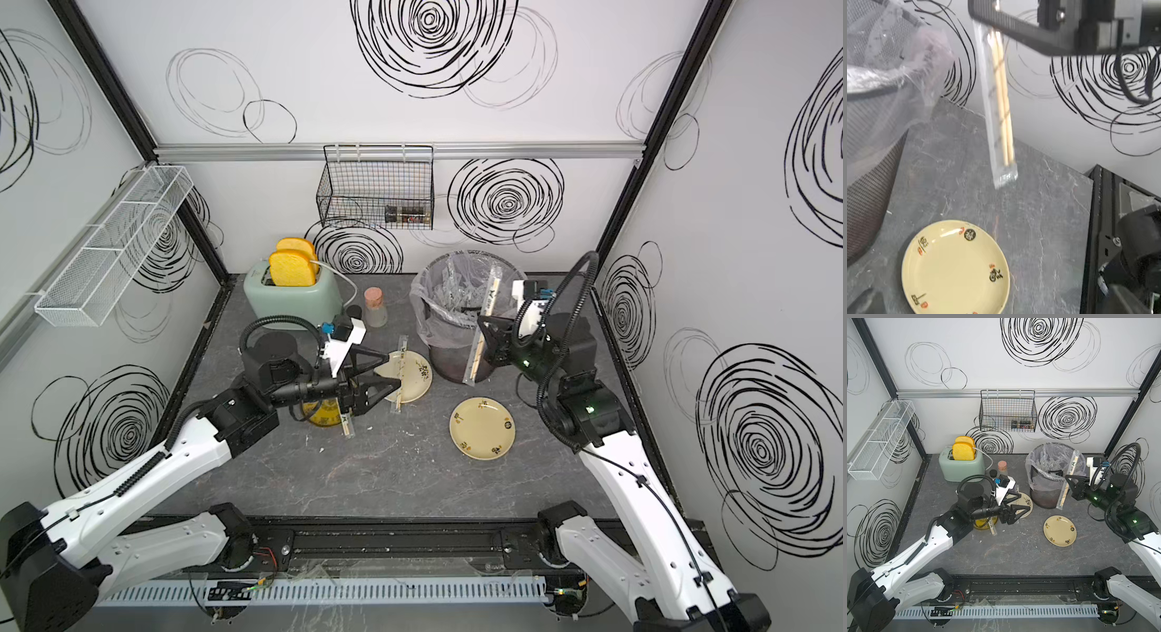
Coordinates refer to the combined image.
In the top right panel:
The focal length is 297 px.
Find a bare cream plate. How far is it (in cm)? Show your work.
Pixel: (956, 276)
Edge pixels: (901, 277), (1010, 277)
Span in the image = 1010 - 901 = 109 px
True span ≈ 15.2 cm
Distance = focal length * true span / span in the image = 297 * 15.2 / 109 = 41.4 cm
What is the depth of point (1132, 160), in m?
0.71
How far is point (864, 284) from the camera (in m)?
0.38
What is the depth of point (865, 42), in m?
0.38
